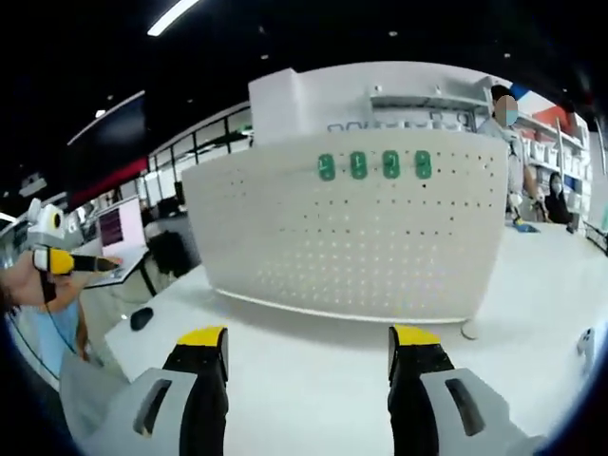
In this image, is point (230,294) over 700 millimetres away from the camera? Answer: no
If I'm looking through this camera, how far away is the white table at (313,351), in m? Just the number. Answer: 0.336
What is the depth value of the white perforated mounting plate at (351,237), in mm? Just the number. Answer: 345
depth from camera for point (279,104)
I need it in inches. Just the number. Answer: 93.4
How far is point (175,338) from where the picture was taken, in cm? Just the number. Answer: 36.5
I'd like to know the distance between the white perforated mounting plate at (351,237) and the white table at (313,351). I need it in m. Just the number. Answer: 0.226
